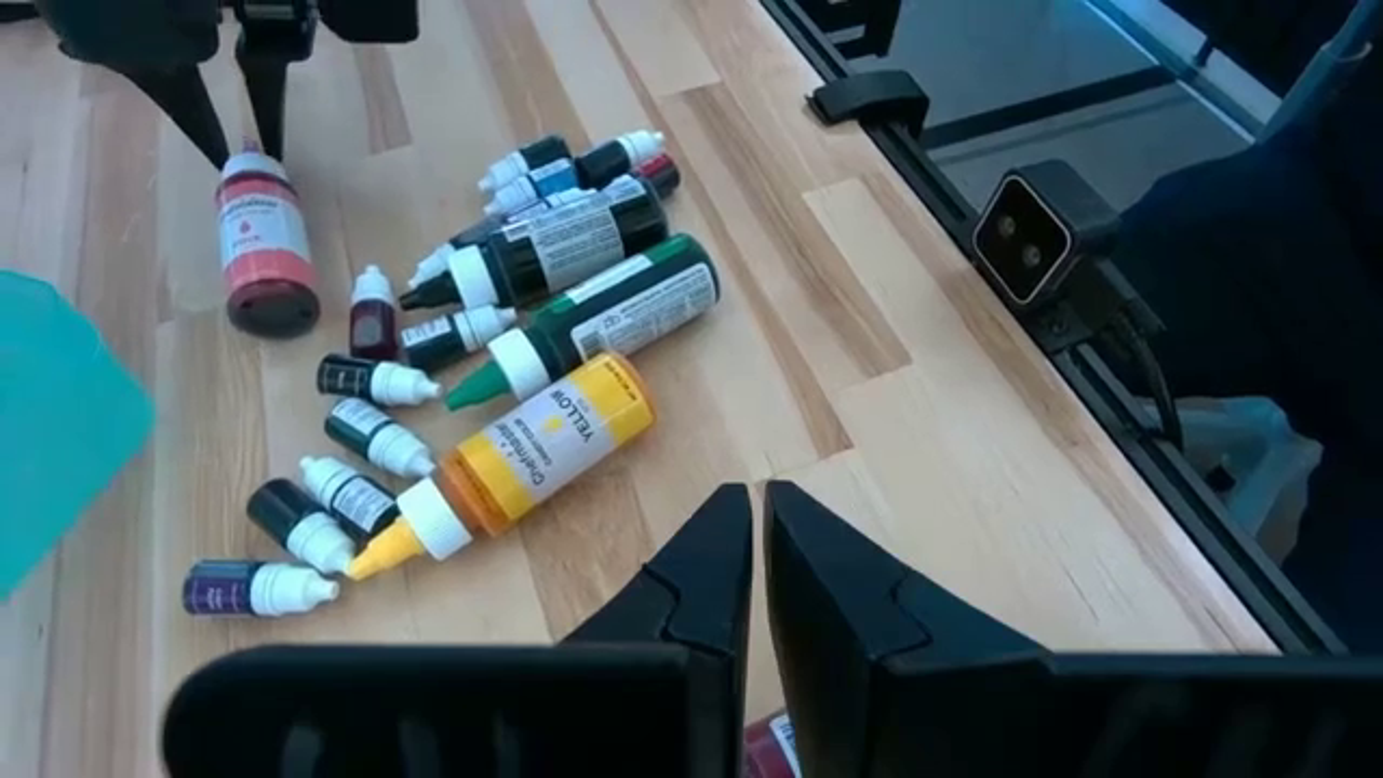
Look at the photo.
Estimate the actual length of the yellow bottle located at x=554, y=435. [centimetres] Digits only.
11.9
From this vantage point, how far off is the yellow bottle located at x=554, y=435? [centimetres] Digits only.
24.9
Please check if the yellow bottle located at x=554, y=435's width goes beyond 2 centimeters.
Yes.
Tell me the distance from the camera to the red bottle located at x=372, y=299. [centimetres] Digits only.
30.1
